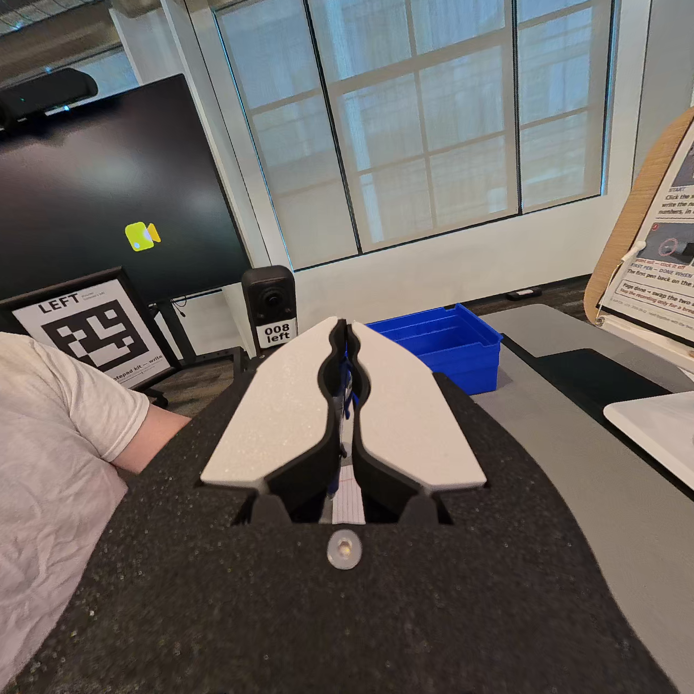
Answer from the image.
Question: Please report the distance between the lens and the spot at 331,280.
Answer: 10 ft

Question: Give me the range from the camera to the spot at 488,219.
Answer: 9 ft

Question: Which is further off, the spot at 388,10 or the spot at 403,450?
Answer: the spot at 388,10

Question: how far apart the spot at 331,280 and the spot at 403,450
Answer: 10 ft

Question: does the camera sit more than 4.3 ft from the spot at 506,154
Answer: yep

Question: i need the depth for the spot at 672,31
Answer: 7 ft

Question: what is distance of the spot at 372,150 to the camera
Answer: 9 ft

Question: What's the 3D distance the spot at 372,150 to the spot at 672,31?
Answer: 7 ft

